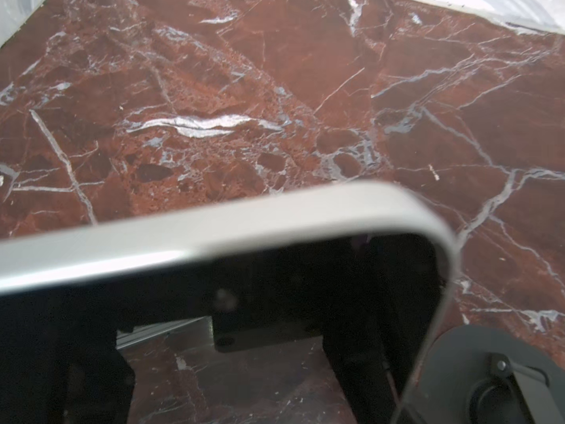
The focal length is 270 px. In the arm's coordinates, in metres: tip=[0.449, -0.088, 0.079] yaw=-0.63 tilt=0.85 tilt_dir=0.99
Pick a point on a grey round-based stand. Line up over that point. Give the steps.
Grey round-based stand: at (489, 378)
Where the gripper would land: (252, 356)
Offset right in the image ≈ 0.130 m
Offset up in the image ≈ -0.010 m
Image right, in the arm's axes = (cos(yaw), sin(yaw)) = (cos(-0.63), sin(-0.63)) = (0.808, -0.589)
Image up, in the arm's axes = (-sin(yaw), cos(yaw)) = (0.589, 0.808)
Move = offset right × image right + offset up × image up = 0.130 × (0.808, -0.589) + (-0.010) × (0.589, 0.808) = (0.099, -0.085) m
Target = tip + move = (0.449, -0.088) + (0.099, -0.085) = (0.548, -0.173) m
Distance to move = √(0.099² + (-0.085)²) = 0.130 m
Lined up already (within 0.02 m)? 0.130 ≥ 0.02, so no
